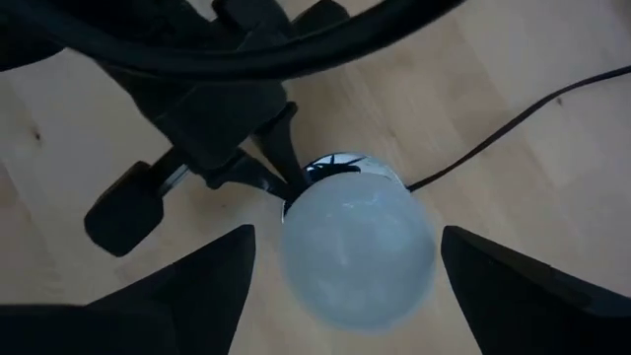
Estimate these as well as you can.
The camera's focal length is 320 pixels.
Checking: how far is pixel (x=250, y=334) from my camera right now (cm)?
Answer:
26.2 cm.
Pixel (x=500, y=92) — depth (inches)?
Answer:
9.8 in.
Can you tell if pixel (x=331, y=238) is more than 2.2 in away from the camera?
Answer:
Yes.
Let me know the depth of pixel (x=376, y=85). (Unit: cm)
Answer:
25.5 cm.
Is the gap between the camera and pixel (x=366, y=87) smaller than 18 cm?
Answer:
No.
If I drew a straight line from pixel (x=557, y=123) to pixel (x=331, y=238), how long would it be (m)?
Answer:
0.237 m.
